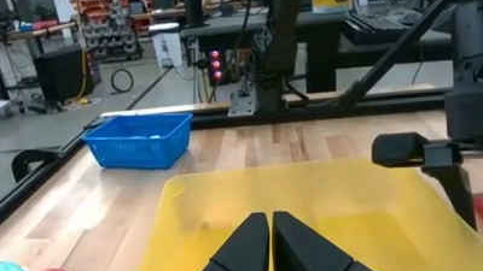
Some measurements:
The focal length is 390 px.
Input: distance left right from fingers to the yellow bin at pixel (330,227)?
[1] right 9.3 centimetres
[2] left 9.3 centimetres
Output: 1
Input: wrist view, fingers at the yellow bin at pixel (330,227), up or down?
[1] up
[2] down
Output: 2
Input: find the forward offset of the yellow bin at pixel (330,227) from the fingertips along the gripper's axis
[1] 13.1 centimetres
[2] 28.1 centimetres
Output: 2
